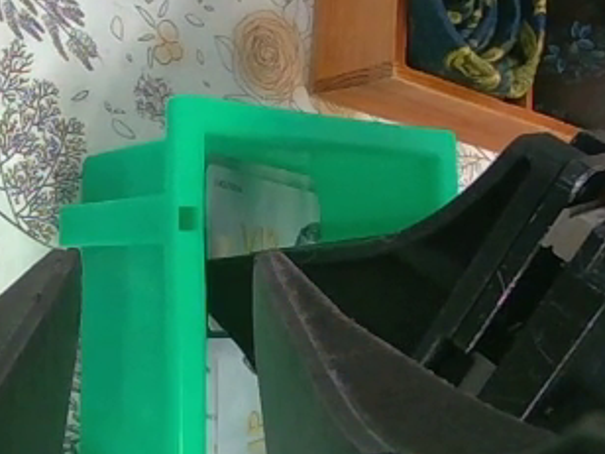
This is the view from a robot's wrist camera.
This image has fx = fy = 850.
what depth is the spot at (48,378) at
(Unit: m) About 0.111 meters
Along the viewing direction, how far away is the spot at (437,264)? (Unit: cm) About 21.1 centimeters
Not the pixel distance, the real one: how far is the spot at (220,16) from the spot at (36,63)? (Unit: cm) About 8.7 centimeters
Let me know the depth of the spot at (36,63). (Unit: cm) About 28.5 centimeters
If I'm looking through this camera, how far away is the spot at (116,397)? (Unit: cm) About 26.5 centimeters
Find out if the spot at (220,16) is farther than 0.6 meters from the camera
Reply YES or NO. NO
